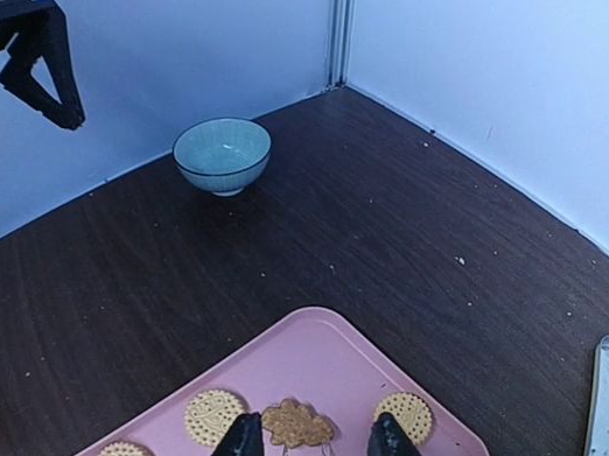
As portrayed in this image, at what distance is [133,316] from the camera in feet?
1.122

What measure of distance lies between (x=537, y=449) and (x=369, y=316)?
0.200 meters

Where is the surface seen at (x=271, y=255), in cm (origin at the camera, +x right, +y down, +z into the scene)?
(-3.4, 2.8, 40.0)

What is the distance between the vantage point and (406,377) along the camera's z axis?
30.1 centimetres

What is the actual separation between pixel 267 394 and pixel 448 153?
1.365 feet

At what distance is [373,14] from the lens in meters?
0.576

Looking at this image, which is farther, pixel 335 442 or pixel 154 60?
pixel 154 60

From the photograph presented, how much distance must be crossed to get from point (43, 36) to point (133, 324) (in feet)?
0.834

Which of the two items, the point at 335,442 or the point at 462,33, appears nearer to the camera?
the point at 335,442

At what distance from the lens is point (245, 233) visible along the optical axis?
1.374 ft

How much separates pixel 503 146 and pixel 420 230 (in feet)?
0.691

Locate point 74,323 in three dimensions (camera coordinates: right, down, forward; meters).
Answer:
(-0.221, 0.093, 0.329)

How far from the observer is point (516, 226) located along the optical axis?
1.452 ft

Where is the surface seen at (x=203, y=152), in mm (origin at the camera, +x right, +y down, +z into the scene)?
(-122, -91, 462)

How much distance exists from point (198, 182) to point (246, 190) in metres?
0.073

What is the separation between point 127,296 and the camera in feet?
1.169

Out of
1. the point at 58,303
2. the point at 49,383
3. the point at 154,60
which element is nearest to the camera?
the point at 49,383

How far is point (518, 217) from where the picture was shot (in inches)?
17.88

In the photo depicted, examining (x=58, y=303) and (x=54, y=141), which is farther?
(x=54, y=141)

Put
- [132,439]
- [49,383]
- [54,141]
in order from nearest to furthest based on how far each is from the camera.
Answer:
[132,439] < [49,383] < [54,141]

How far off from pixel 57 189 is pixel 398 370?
0.486 m

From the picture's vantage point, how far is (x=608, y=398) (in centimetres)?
28.0

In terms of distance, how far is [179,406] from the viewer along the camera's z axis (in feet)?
0.932
